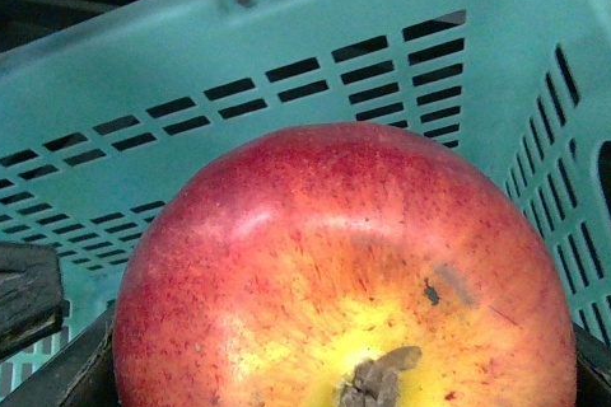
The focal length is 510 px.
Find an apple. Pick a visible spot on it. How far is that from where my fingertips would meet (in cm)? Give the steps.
Where the fingertips would meet: at (330, 318), depth ≈ 10.0 cm
Apple: at (345, 331), depth ≈ 6.2 cm
Ahead = object depth − fingertip depth = 6.2 − 10.0 = -3.8 cm
Right of the fingertips ≈ -0.1 cm
Down from the fingertips ≈ -0.7 cm
Distance = √(ahead² + right² + down²) = √((-3.8)² + (-0.1)² + (-0.7)²) = 3.9 cm
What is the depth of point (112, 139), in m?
0.243
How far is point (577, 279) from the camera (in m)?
0.211
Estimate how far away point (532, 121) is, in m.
0.227
